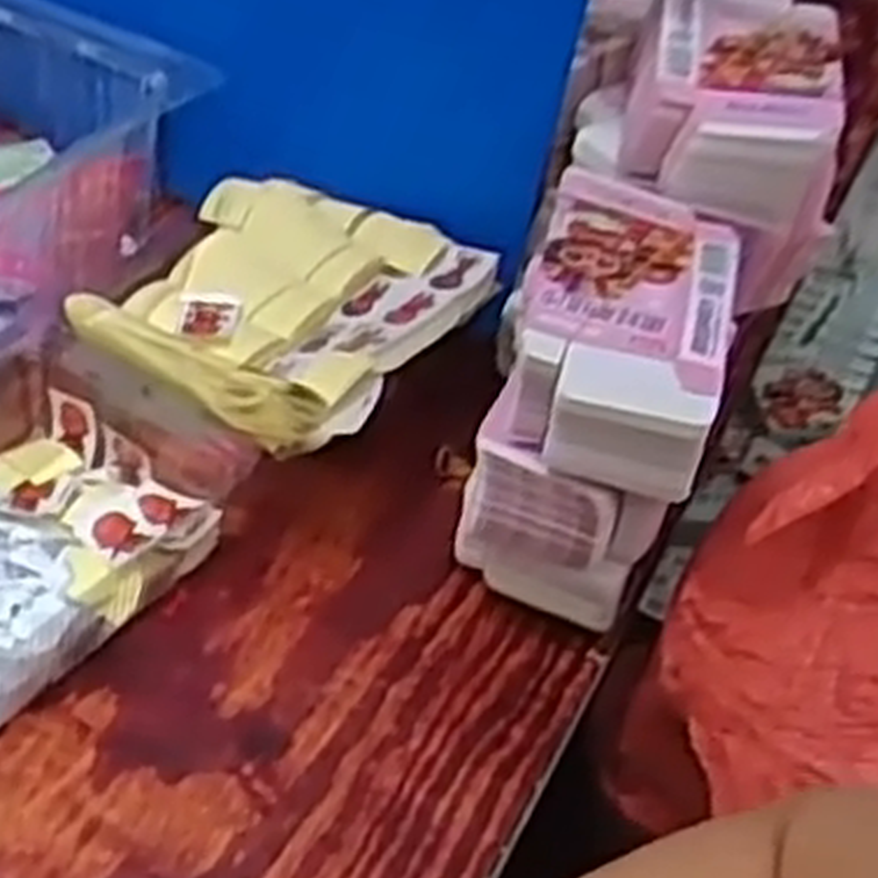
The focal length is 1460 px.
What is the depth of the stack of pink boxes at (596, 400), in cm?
65.5
